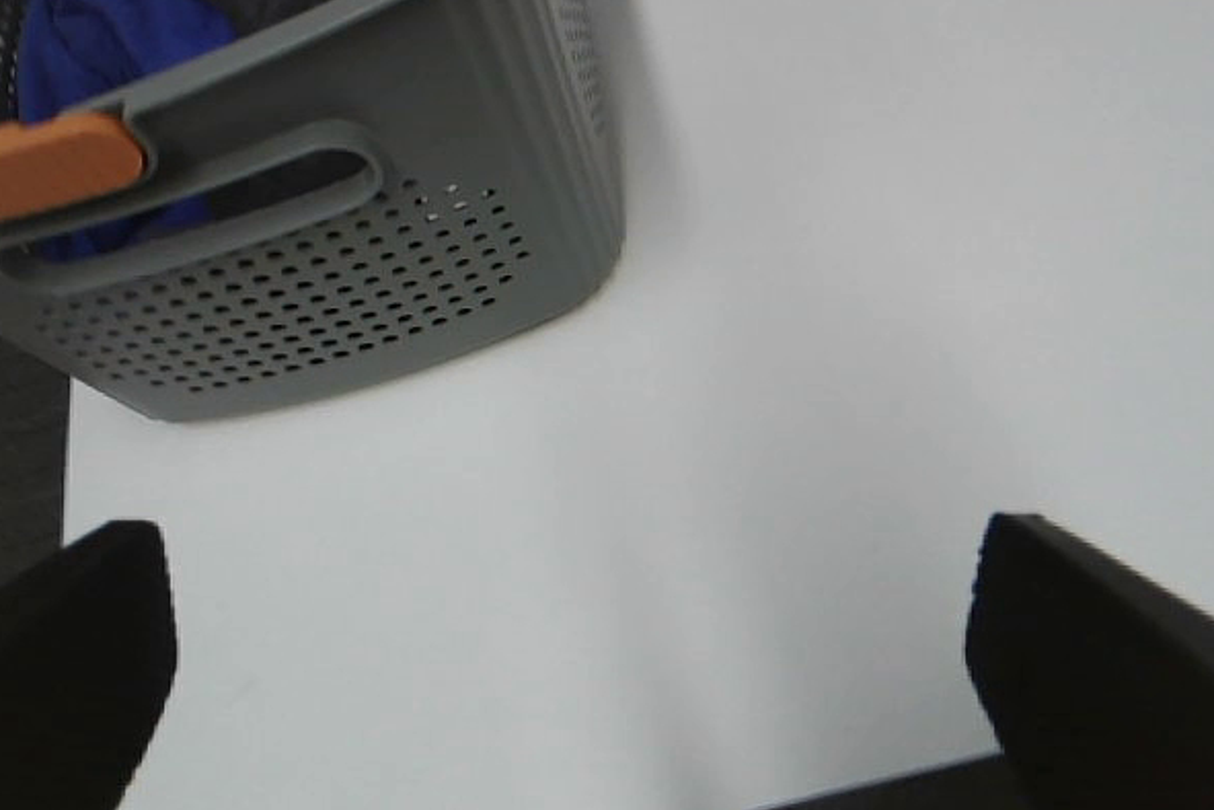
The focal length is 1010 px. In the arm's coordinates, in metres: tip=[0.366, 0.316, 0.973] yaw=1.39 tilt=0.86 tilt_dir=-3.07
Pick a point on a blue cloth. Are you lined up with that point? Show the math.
Blue cloth: at (109, 19)
Going straight down, the gripper lands at: (766, 747)
Gap right in the image ≈ -0.242 m
Gap up in the image ≈ 0.282 m
Image right, in the arm's axes = (cos(yaw), sin(yaw)) = (cos(1.39), sin(1.39)) = (0.180, 0.984)
Image up, in the arm's axes = (-sin(yaw), cos(yaw)) = (-0.984, 0.180)
Move = gap right * image right + gap up * image up = -0.242 * (0.180, 0.984) + 0.282 * (-0.984, 0.180) = (-0.321, -0.187) m
Target = tip + move = (0.366, 0.316) + (-0.321, -0.187) = (0.045, 0.129) m
Distance to move = sqrt((-0.321)^2 + (-0.187)^2) = 0.371 m
Lined up (within 0.02 m)? 0.371 >= 0.02, so no
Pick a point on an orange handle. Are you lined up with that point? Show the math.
Orange handle: at (13, 171)
Going straight down, the gripper lands at: (766, 747)
Gap right in the image ≈ -0.166 m
Gap up in the image ≈ 0.129 m
Image right, in the arm's axes = (cos(yaw), sin(yaw)) = (cos(1.39), sin(1.39)) = (0.180, 0.984)
Image up, in the arm's axes = (-sin(yaw), cos(yaw)) = (-0.984, 0.180)
Move = gap right * image right + gap up * image up = -0.166 * (0.180, 0.984) + 0.129 * (-0.984, 0.180) = (-0.157, -0.140) m
Target = tip + move = (0.366, 0.316) + (-0.157, -0.140) = (0.209, 0.176) m
Distance to move = sqrt((-0.157)^2 + (-0.140)^2) = 0.210 m
Lined up (within 0.02 m)? 0.210 >= 0.02, so no
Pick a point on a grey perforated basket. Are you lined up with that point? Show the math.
Grey perforated basket: at (475, 225)
Going straight down, the gripper lands at: (766, 747)
Gap right in the image ≈ -0.077 m
Gap up in the image ≈ 0.161 m
Image right, in the arm's axes = (cos(yaw), sin(yaw)) = (cos(1.39), sin(1.39)) = (0.180, 0.984)
Image up, in the arm's axes = (-sin(yaw), cos(yaw)) = (-0.984, 0.180)
Move = gap right * image right + gap up * image up = -0.077 * (0.180, 0.984) + 0.161 * (-0.984, 0.180) = (-0.172, -0.047) m
Target = tip + move = (0.366, 0.316) + (-0.172, -0.047) = (0.194, 0.269) m
Distance to move = sqrt((-0.172)^2 + (-0.047)^2) = 0.178 m
Lined up (within 0.02 m)? 0.178 >= 0.02, so no
